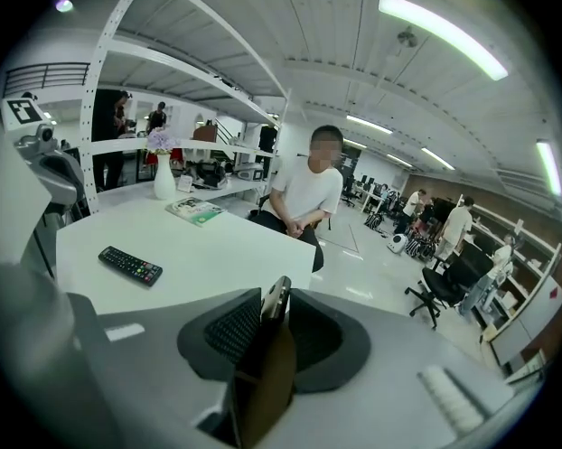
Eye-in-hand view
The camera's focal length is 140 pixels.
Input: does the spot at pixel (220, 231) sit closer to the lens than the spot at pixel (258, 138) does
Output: yes
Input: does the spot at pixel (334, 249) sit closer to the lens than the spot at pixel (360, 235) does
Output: yes
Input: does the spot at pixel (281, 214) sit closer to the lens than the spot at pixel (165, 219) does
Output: no
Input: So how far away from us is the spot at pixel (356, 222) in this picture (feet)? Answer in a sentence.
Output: Measured from the camera, the spot at pixel (356, 222) is 10.8 ft away.
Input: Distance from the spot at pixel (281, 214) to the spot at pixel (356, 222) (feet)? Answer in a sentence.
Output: Taking depth into account, the spot at pixel (356, 222) and the spot at pixel (281, 214) are 9.8 ft apart.
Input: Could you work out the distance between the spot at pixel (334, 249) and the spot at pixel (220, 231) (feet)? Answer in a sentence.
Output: distance from the spot at pixel (334, 249) to the spot at pixel (220, 231) is roughly 6.2 ft
